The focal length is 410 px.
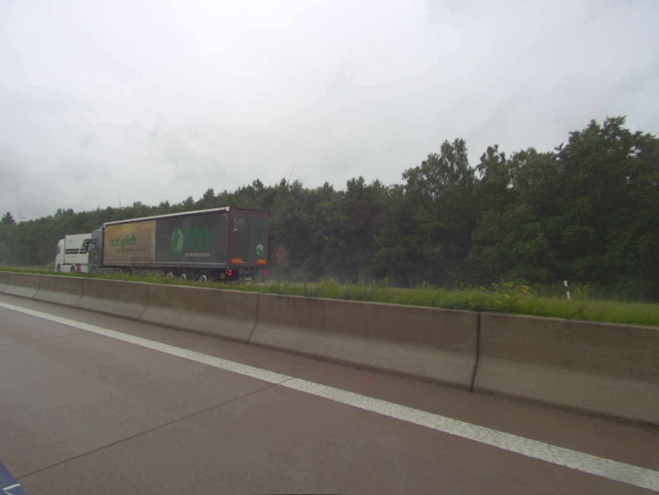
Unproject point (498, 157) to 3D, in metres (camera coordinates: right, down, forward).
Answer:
(22.77, -11.78, 57.04)

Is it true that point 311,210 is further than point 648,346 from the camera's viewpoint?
Yes

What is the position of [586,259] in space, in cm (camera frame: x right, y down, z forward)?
(2322, 105, 3874)

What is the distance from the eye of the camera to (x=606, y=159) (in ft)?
126

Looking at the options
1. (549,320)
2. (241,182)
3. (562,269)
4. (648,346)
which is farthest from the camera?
(562,269)

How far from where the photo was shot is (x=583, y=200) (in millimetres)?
39411

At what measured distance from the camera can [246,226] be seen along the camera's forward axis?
18.3 meters

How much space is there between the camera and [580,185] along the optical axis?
4010cm

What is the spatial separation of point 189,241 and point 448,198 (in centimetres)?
3978

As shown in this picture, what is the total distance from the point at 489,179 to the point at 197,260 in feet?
152

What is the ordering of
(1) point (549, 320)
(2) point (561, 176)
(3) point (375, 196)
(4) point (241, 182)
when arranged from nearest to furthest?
(1) point (549, 320) → (4) point (241, 182) → (2) point (561, 176) → (3) point (375, 196)

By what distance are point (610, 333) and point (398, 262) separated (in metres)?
47.7

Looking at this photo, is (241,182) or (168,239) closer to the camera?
(241,182)

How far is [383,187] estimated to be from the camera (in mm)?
52133

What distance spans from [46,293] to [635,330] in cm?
1453

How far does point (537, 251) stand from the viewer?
41.2 m

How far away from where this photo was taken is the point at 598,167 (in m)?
38.5

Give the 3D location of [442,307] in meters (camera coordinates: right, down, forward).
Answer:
(1.35, 0.70, 5.07)

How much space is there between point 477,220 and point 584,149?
18556mm

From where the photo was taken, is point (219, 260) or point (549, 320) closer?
point (549, 320)

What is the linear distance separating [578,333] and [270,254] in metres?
14.9

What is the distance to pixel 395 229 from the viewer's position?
2155 inches

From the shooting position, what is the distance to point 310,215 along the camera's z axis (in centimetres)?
1964
